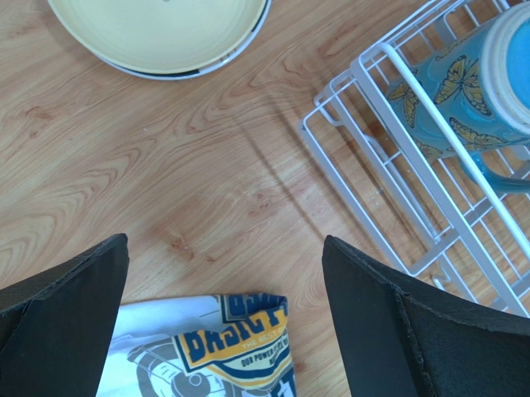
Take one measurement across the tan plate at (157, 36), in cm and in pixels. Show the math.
Actual size ≈ 14.8 cm
Opposite edges: (74, 36), (247, 36)
Size in the image = 247 - 74 = 173 px
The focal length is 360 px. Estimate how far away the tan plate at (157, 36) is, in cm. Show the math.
Distance from the camera = focal length · actual size / size in the image = 360 · 14.8 / 173 = 30.8 cm
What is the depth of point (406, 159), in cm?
36.2
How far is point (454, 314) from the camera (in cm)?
7.2
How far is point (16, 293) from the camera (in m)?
0.086
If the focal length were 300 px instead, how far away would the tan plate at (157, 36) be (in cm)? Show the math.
Distance from the camera = focal length · actual size / size in the image = 300 · 14.8 / 173 = 25.7 cm
